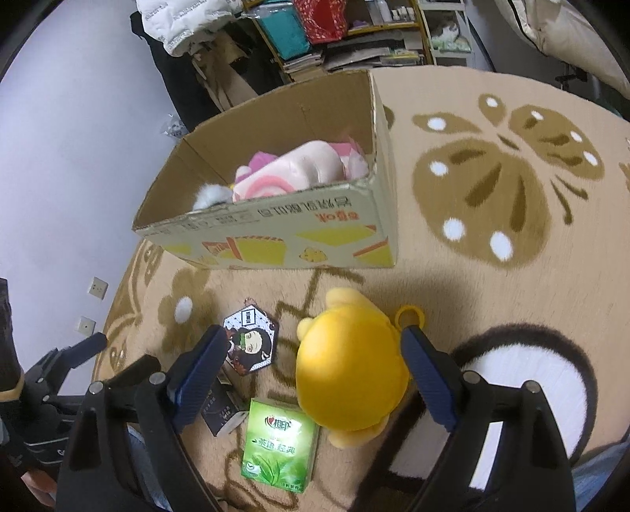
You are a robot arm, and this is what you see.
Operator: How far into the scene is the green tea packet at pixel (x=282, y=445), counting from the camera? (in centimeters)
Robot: approximately 14.0 cm
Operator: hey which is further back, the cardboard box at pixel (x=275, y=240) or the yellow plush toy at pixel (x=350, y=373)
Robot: the cardboard box
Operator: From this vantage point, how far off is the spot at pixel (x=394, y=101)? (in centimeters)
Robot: approximately 29.9 cm
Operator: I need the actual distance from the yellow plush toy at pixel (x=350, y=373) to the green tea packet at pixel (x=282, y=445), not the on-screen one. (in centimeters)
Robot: approximately 7.9 cm
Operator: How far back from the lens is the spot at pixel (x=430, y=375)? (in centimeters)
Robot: approximately 7.5 cm
